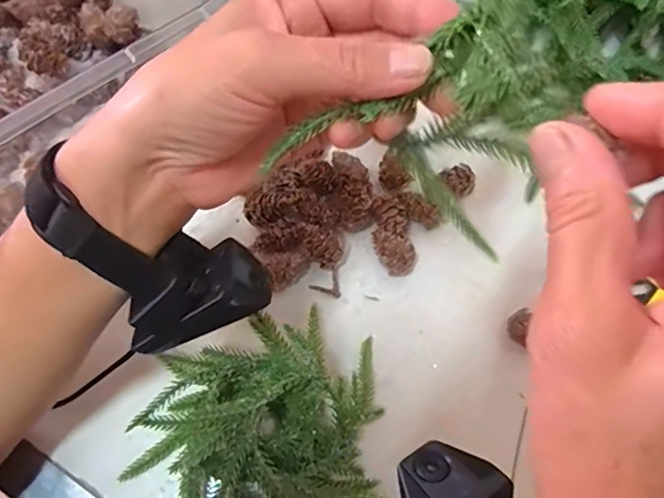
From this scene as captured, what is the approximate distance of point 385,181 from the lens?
0.387 m

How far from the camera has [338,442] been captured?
308 millimetres

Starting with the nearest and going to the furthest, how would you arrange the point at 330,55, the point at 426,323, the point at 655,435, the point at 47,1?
the point at 655,435 → the point at 330,55 → the point at 426,323 → the point at 47,1

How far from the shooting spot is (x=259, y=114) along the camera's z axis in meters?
0.184

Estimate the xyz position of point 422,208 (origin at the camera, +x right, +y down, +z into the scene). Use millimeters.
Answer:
(62, -28, 369)

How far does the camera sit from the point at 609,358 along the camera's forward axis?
0.119 metres

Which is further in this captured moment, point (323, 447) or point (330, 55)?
point (323, 447)

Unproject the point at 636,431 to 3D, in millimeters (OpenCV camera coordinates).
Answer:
(62, 37, 111)

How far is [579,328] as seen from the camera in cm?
12.4

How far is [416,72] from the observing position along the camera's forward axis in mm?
179

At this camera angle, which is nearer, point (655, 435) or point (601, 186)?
point (655, 435)

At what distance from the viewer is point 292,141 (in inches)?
7.80

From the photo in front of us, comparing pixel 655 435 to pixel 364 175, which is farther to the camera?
pixel 364 175

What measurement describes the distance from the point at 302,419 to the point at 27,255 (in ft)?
0.567

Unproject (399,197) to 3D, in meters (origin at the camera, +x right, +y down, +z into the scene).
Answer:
(0.048, -0.037, 0.382)

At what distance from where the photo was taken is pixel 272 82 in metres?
0.178

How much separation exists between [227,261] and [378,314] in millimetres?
162

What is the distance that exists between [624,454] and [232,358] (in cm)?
24.3

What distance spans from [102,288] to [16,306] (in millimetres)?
38

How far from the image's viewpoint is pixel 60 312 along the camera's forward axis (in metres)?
0.225

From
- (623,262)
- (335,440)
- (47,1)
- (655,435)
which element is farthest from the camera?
(47,1)

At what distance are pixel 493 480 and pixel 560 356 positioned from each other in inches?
2.33

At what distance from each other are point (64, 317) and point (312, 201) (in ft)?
0.609
